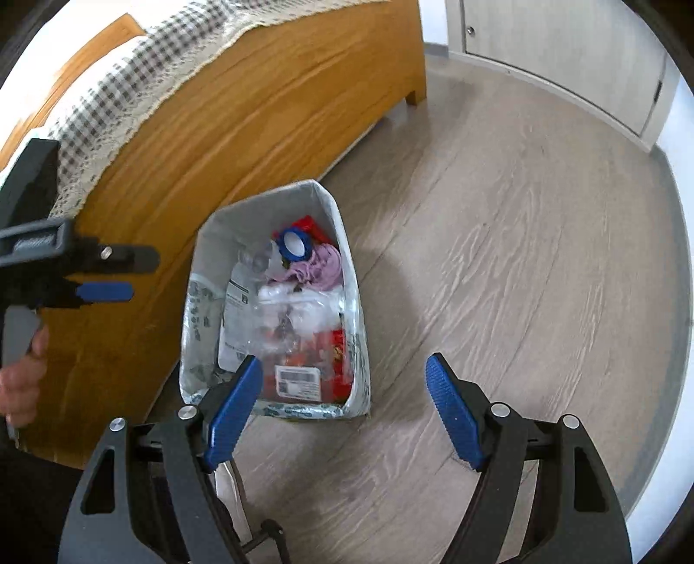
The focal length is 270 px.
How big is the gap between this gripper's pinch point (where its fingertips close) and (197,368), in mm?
256

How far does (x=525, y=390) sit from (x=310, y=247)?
0.432 metres

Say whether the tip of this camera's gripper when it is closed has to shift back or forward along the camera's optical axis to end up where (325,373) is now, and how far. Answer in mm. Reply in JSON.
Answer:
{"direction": "forward", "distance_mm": 234}

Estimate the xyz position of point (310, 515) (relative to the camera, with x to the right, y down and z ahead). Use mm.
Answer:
(-63, 407, 346)

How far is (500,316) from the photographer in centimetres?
40.7

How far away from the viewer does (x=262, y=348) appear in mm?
408

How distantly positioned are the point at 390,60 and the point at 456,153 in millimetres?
285

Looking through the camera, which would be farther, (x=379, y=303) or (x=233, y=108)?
(x=379, y=303)

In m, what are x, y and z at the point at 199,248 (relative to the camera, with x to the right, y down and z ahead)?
(-0.212, -0.057, 0.346)

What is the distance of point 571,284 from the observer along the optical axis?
0.382 meters

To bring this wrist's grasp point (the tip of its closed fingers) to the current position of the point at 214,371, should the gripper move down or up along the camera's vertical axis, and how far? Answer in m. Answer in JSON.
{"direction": "down", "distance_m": 0.076}

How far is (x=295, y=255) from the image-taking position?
0.414 metres

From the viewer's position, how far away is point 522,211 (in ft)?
1.515

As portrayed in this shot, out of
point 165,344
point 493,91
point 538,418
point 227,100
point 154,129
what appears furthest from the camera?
point 493,91

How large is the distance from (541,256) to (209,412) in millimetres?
563

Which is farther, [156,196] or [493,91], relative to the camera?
[493,91]

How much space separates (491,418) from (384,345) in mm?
372

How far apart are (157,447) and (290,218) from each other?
0.376 metres

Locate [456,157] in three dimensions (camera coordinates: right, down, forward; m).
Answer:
(0.270, -0.314, 0.552)

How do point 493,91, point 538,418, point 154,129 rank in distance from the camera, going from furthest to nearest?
point 493,91 → point 538,418 → point 154,129

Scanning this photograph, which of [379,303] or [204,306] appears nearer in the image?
[204,306]

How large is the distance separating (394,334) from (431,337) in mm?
64

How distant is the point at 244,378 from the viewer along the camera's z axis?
0.097 metres

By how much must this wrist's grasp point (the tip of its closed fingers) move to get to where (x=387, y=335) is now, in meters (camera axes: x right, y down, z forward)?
(0.070, 0.044, 0.316)

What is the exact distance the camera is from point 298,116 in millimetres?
387

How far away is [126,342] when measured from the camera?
32.2 centimetres

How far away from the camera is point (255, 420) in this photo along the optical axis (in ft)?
1.431
